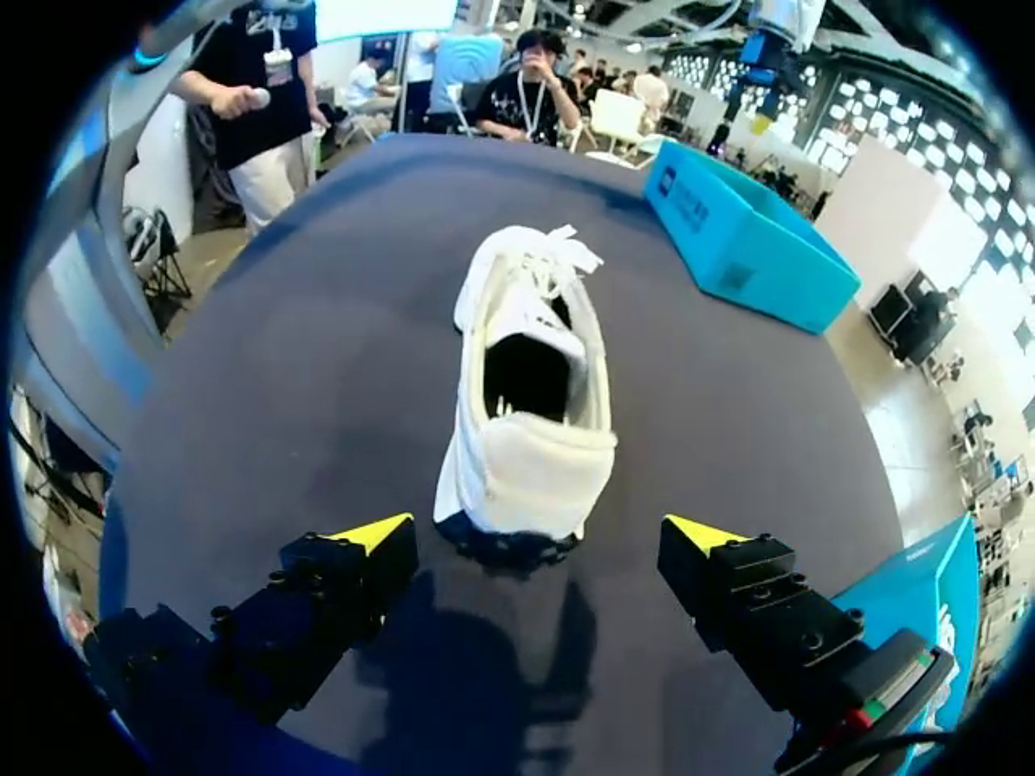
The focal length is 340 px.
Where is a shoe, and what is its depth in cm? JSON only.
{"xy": [529, 456], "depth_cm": 10.8}
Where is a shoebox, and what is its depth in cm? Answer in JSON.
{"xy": [752, 254], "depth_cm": 35.2}
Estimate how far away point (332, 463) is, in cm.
19.6
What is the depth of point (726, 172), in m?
0.546
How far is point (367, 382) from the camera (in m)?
0.237
